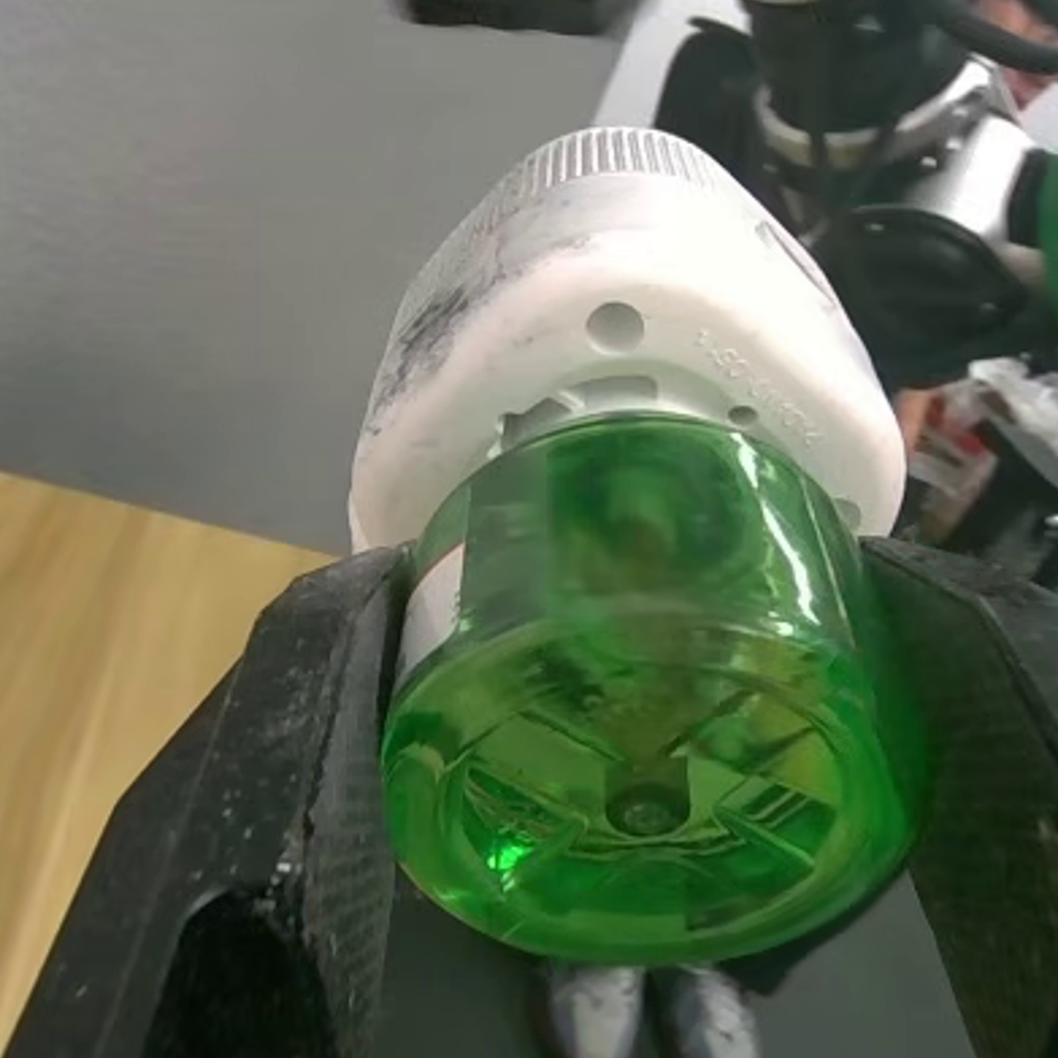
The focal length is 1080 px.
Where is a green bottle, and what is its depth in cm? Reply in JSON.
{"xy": [658, 745], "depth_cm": 7.8}
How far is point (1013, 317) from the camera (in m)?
0.33
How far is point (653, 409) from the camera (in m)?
0.10
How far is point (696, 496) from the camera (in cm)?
8.3
